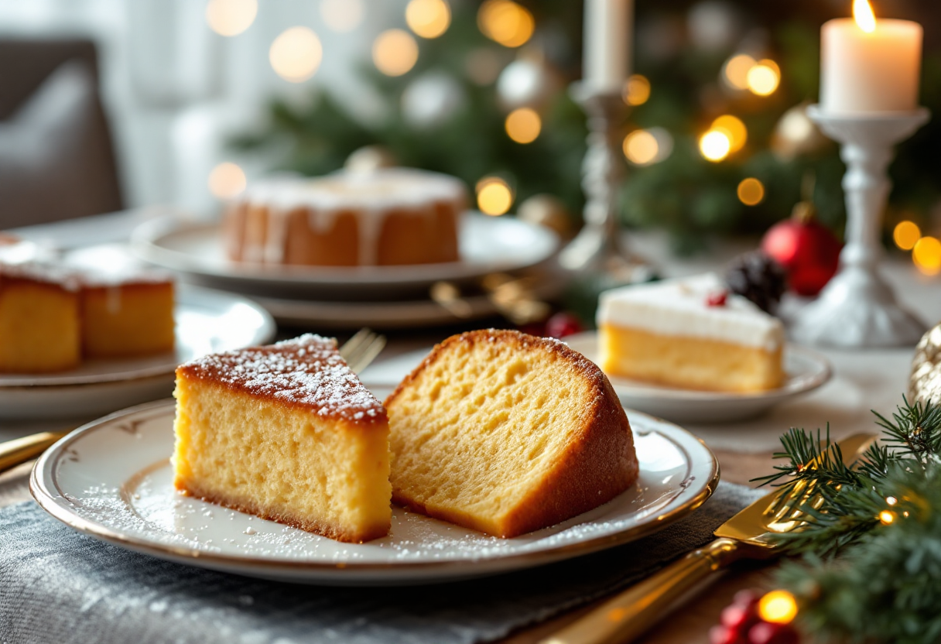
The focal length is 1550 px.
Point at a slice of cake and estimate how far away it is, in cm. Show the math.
Pixel: (508, 435)
Edges: (390, 427), (632, 440)
Span in the image = √((632 - 390)² + (440 - 427)²) = 242 px
Physical span ≈ 8.8 cm
Depth = focal length × physical span / span in the image = 1550 × 8.8 / 242 = 56.4 cm
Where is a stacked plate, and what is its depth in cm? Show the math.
Pixel: (354, 283)
Edges: (135, 253), (545, 261)
Span in the image = √((545 - 135)² + (261 - 253)²) = 410 px
Physical span ≈ 23.0 cm
Depth = focal length × physical span / span in the image = 1550 × 23.0 / 410 = 87.0 cm
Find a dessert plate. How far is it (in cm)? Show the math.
Pixel: (416, 547)
Edges: (35, 495), (693, 509)
Span in the image = √((693 - 35)² + (509 - 495)²) = 658 px
Physical span ≈ 23.0 cm
Depth = focal length × physical span / span in the image = 1550 × 23.0 / 658 = 54.2 cm
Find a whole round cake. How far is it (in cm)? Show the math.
Pixel: (347, 218)
Edges: (223, 226), (466, 205)
Span in the image = √((466 - 223)² + (226 - 205)²) = 244 px
Physical span ≈ 15.0 cm
Depth = focal length × physical span / span in the image = 1550 × 15.0 / 244 = 95.3 cm
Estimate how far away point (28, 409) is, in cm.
67.2
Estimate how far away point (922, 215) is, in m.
1.07
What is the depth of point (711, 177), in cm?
108.1
